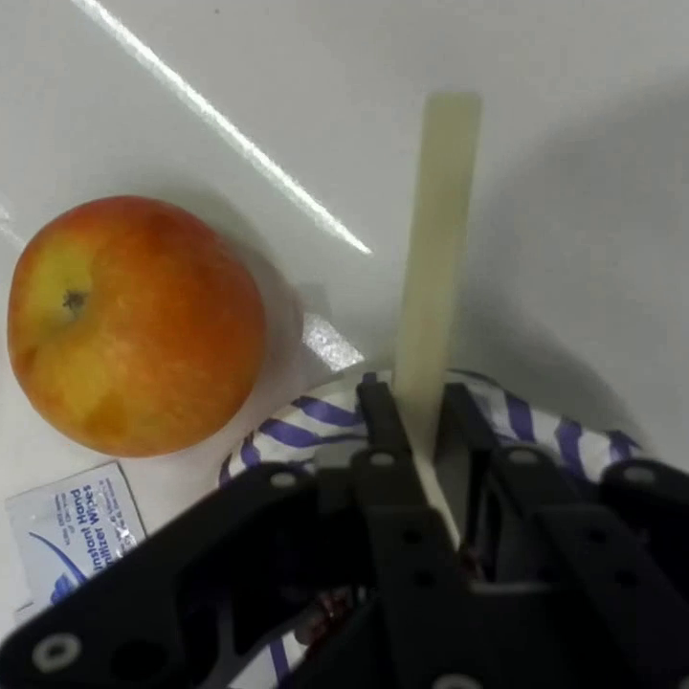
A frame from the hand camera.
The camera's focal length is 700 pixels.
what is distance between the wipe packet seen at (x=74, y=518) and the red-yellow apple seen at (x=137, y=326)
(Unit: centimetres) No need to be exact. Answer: Approx. 11 cm.
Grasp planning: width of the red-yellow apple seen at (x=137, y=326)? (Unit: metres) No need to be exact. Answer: Approx. 0.07 m.
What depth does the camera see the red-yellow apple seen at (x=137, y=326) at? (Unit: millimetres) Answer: Approx. 177 mm.
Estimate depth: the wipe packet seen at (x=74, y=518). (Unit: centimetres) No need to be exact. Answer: Approx. 25 cm.
